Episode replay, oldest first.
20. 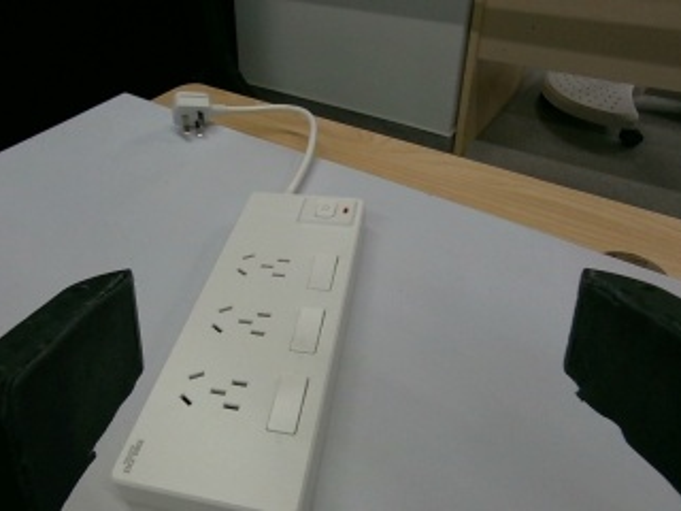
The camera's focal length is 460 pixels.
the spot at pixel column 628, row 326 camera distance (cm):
8.3
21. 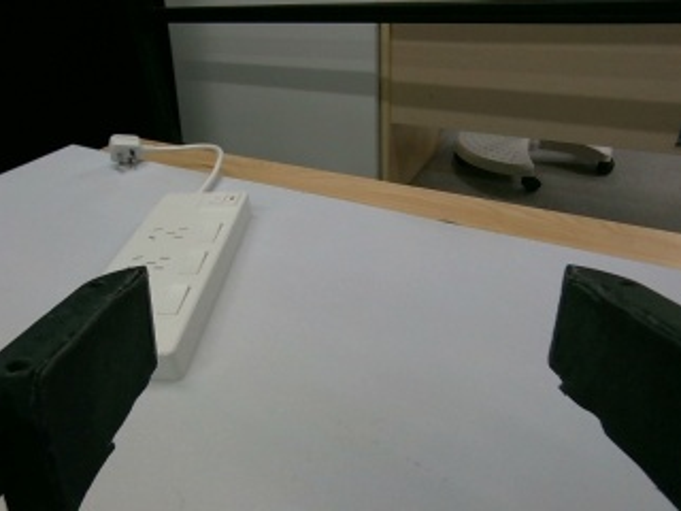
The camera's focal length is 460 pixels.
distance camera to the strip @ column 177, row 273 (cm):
33.6
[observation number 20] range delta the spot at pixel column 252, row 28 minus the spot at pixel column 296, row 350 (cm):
141.7
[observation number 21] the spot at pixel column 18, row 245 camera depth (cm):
42.9
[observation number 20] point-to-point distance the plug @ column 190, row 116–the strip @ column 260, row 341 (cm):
30.3
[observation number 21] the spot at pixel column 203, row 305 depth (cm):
32.0
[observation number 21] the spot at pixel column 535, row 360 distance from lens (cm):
28.8
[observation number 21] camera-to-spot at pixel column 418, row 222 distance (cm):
43.2
